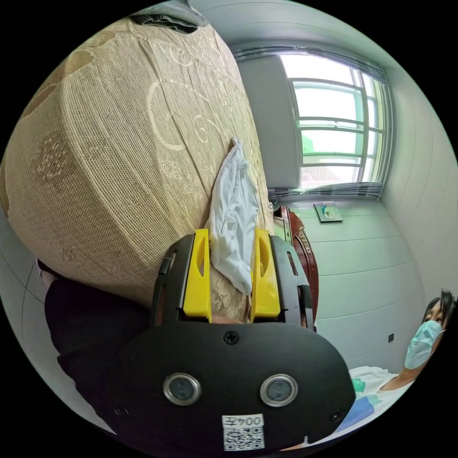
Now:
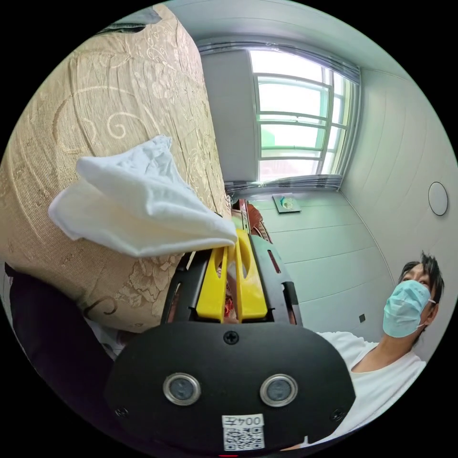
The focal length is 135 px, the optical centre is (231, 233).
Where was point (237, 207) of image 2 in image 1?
[279, 215]
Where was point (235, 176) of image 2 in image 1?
[278, 182]
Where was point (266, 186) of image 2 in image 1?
[308, 193]
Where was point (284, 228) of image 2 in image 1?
[325, 238]
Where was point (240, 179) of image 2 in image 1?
[282, 186]
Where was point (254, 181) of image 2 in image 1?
[296, 188]
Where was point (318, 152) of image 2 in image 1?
[359, 159]
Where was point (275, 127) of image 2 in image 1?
[316, 132]
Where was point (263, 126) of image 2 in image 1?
[303, 132]
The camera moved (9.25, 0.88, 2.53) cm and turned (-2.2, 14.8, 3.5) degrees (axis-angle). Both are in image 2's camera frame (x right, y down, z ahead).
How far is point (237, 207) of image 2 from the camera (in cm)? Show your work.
Same point in image 1: (279, 215)
Lens distortion: small
Corrected for the turn = (279, 215) rotated by (2.2, -14.8, -3.5) degrees = (241, 209)
Shift in x = 241 − 237 = 4 px, too small to triangulate
Depth ≈ 221.0 cm
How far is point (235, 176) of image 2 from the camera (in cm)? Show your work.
Same point in image 1: (278, 182)
Lens distortion: small
Corrected for the turn = (278, 182) rotated by (2.2, -14.8, -3.5) degrees = (239, 177)
Shift in x = 239 − 235 = 4 px, too small to triangulate
Depth ≈ 232.0 cm
